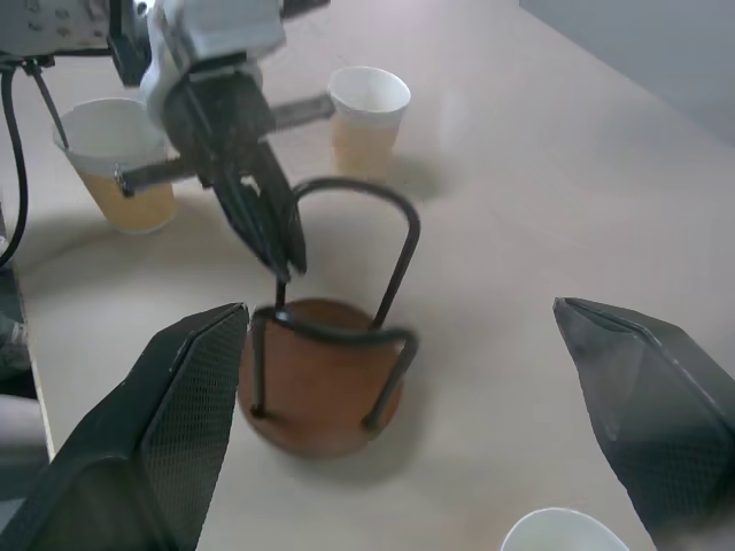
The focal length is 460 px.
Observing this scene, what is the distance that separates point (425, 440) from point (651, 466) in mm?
240

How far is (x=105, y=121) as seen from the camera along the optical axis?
32.8 cm

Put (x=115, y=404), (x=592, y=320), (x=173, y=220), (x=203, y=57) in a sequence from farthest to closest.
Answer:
(x=173, y=220) → (x=203, y=57) → (x=592, y=320) → (x=115, y=404)

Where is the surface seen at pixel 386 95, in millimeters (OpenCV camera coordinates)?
(23, -165, 416)

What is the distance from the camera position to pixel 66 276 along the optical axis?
0.339 metres

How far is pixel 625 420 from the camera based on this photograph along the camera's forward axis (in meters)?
0.076

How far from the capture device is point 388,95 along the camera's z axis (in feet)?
1.363

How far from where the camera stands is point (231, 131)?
204 millimetres

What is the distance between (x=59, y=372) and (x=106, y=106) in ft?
0.626

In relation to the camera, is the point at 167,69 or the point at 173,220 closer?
the point at 167,69

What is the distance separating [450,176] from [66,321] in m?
0.368

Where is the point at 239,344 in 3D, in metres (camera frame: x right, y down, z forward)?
(-0.026, 0.015, 0.097)

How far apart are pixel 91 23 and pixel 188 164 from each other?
0.339ft

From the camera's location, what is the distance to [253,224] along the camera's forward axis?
219mm

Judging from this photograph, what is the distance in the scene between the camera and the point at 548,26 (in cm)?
78.8

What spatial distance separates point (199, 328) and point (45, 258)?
1.126 feet

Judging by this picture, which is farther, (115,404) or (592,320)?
(592,320)

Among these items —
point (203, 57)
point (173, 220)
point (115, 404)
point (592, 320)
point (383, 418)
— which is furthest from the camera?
point (173, 220)

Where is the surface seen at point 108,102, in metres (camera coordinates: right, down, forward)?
(-0.184, -0.125, 0.325)

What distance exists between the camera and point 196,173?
0.219 m

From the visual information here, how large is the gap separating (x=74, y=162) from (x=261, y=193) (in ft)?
0.567

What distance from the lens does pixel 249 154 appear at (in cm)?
21.9

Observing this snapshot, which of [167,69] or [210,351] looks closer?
[210,351]
